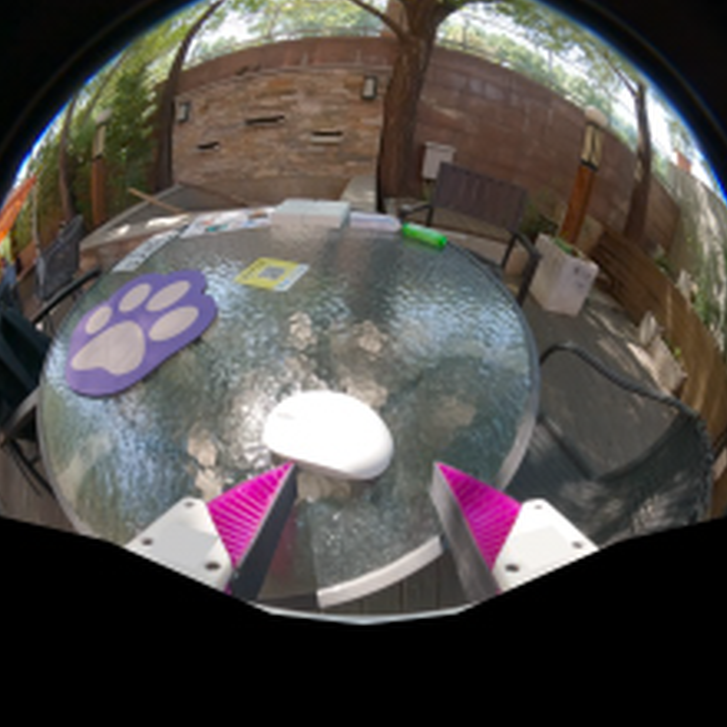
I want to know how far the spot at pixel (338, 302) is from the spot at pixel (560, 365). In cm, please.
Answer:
~170.0 cm
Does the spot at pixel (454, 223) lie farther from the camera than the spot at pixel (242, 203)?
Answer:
No
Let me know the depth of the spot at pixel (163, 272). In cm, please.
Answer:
~38.6 cm
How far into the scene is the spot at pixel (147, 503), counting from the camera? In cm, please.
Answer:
~15.3 cm
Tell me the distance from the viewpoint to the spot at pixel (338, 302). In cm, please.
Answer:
~35.5 cm
